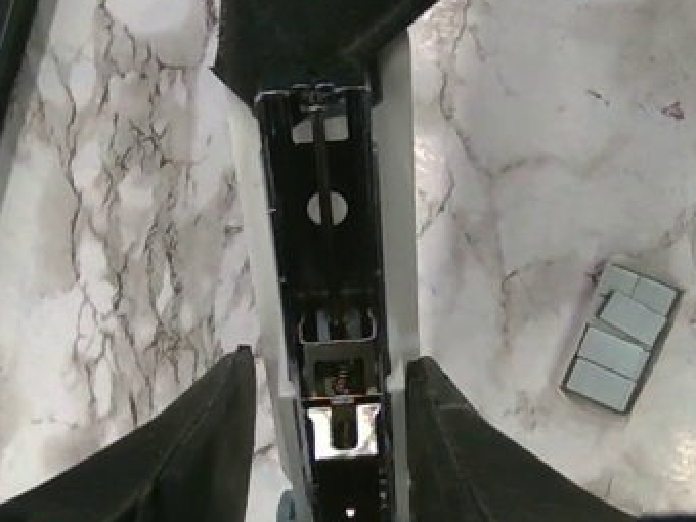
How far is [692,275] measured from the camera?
0.305m

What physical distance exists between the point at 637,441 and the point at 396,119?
0.754 feet

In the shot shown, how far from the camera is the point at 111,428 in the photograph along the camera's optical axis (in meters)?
0.339

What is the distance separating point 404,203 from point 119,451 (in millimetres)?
56

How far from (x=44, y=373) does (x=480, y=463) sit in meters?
0.294

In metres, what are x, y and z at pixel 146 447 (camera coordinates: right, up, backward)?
(-0.025, -0.023, -0.099)

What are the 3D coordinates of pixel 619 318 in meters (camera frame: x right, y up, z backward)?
(0.101, -0.021, -0.297)

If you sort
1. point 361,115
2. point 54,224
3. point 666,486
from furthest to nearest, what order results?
1. point 54,224
2. point 666,486
3. point 361,115

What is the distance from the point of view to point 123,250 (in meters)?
0.344

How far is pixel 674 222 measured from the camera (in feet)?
1.009

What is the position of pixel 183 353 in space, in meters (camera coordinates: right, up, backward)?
(-0.069, -0.039, -0.337)

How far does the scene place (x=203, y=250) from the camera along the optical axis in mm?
338

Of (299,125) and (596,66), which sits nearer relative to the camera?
(299,125)

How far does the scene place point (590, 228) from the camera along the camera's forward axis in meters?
0.313

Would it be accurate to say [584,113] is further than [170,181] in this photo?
No

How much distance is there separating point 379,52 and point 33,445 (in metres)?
0.291

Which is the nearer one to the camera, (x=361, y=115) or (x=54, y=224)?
(x=361, y=115)

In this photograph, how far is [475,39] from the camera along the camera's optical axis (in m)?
0.326

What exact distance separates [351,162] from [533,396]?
21.6 cm

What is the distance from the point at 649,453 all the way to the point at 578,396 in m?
0.036

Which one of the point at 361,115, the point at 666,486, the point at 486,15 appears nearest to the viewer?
the point at 361,115

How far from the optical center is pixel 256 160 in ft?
0.400

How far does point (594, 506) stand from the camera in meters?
0.079
